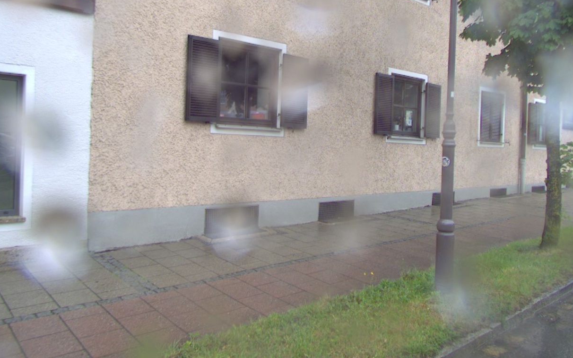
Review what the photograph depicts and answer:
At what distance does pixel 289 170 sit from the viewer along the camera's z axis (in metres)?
7.69

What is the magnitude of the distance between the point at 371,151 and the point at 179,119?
13.6 feet

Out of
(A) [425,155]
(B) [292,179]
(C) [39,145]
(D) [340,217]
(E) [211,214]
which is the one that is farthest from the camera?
(A) [425,155]

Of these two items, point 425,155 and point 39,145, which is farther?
point 425,155

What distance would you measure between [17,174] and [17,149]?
0.90 ft

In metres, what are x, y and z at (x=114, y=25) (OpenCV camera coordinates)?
(-2.13, -1.82, 5.56)

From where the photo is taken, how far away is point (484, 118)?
474 inches

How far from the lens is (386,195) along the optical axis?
31.1 ft

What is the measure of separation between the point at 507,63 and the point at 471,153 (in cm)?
531

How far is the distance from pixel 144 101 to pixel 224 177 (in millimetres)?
1596

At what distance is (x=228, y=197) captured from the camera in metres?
6.93

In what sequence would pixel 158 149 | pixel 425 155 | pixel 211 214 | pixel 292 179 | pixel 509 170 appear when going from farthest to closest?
pixel 509 170 > pixel 425 155 > pixel 292 179 > pixel 211 214 > pixel 158 149

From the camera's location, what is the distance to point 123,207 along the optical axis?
5.84 meters

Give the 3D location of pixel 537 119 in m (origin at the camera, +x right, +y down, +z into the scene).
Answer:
(7.16, -1.67, 13.87)

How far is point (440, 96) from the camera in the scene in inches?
408

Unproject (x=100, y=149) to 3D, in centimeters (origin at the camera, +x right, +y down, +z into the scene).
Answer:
(-228, -34, 561)

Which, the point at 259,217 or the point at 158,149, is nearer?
the point at 158,149

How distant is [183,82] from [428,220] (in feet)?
16.3

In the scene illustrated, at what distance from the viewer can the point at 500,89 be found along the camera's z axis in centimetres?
1247

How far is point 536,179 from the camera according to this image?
1426 centimetres

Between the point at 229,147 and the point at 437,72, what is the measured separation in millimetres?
5785

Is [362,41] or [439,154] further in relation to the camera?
[439,154]

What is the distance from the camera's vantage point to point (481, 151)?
12.0 metres
